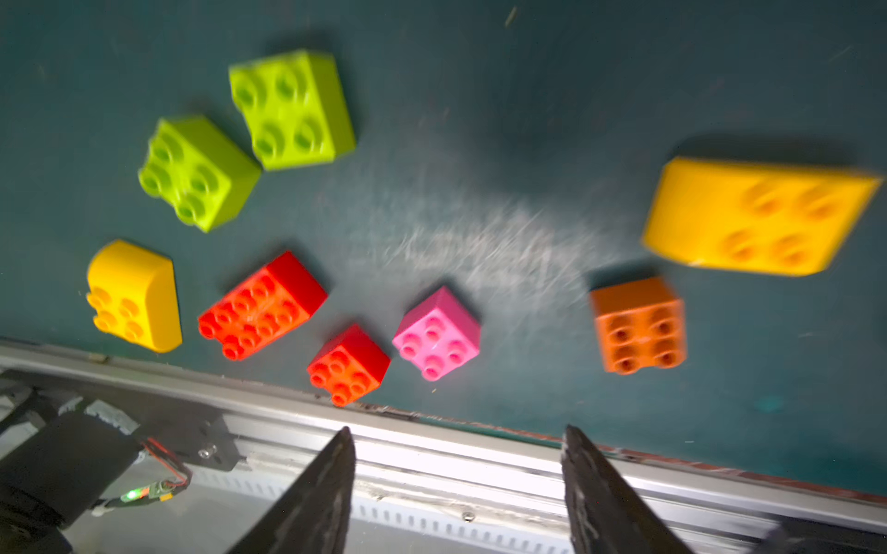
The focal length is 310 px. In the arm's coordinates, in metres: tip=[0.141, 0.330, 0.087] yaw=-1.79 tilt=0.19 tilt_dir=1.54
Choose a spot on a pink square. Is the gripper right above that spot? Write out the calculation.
Pink square: pixel (437, 334)
Going straight down, the gripper lands at: (476, 300)
Error right in the picture ≈ -0.017 m
Error up in the picture ≈ -0.008 m
Picture right, in the arm's axes = (cos(yaw), sin(yaw)) = (cos(-1.79), sin(-1.79)) = (-0.217, -0.976)
Picture up, in the arm's axes = (-sin(yaw), cos(yaw)) = (0.976, -0.217)
Move = error right × picture right + error up × picture up = -0.017 × (-0.217, -0.976) + (-0.008) × (0.976, -0.217) = (-0.004, 0.018) m
Target = tip + move = (0.141, 0.330) + (-0.004, 0.018) = (0.137, 0.348) m
Length of the move = √((-0.004)² + 0.018²) = 0.018 m
Lined up (within 0.02 m)? 0.018 < 0.02, so yes
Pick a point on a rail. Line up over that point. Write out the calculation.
Rail: pixel (456, 454)
Going straight down, the gripper lands at: (476, 300)
Error right in the picture ≈ -0.009 m
Error up in the picture ≈ -0.125 m
Picture right, in the arm's axes = (cos(yaw), sin(yaw)) = (cos(-1.79), sin(-1.79)) = (-0.217, -0.976)
Picture up, in the arm's axes = (-sin(yaw), cos(yaw)) = (0.976, -0.217)
Move = error right × picture right + error up × picture up = -0.009 × (-0.217, -0.976) + (-0.125) × (0.976, -0.217) = (-0.120, 0.036) m
Target = tip + move = (0.141, 0.330) + (-0.120, 0.036) = (0.021, 0.366) m
Length of the move = √((-0.120)² + 0.036²) = 0.125 m
Lined up already (within 0.02 m)? 0.125 ≥ 0.02, so no
